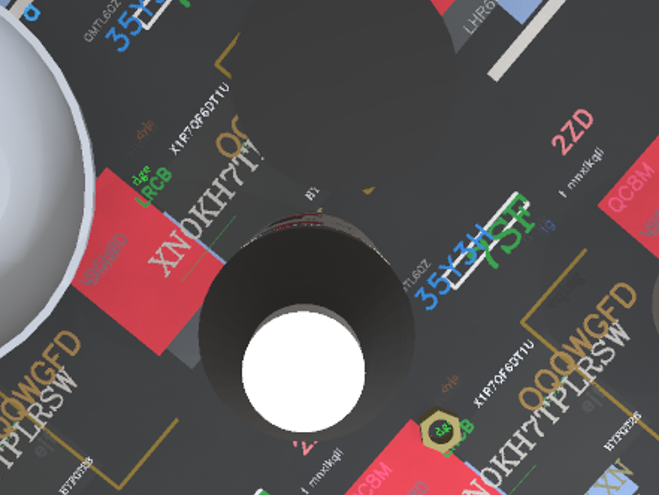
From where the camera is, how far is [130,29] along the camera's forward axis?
14.52 inches

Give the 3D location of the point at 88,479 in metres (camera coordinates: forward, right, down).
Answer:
(0.384, -0.104, 0.100)

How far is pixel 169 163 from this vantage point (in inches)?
14.70

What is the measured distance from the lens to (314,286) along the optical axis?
0.242m

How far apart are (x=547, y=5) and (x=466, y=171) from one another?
2.90 inches

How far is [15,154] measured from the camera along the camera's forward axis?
1.207 ft

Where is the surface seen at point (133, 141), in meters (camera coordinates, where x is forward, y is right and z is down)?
(0.373, -0.081, -0.044)

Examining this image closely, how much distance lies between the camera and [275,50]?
36.6 cm

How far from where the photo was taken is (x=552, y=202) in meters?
0.376

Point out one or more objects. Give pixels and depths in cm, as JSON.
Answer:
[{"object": "nut", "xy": [449, 438], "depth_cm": 37.8}, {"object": "bottle", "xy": [307, 338], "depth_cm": 21.7}]

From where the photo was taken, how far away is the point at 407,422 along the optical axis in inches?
15.10

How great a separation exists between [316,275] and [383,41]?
0.502ft

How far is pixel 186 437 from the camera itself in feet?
1.257
